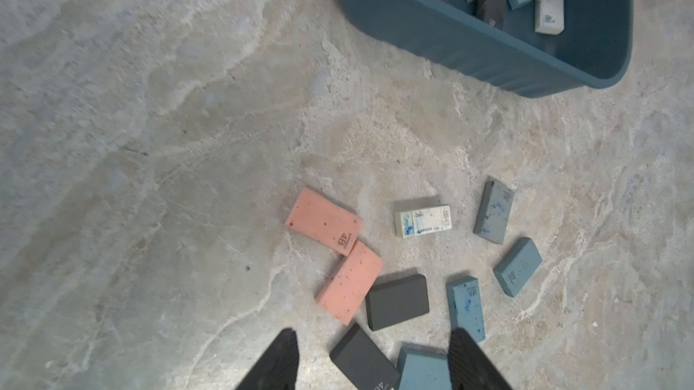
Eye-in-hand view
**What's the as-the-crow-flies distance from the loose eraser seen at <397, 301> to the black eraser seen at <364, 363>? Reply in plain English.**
That's roughly 40 mm.

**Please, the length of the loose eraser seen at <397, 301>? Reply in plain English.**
It comes to about 46 mm.

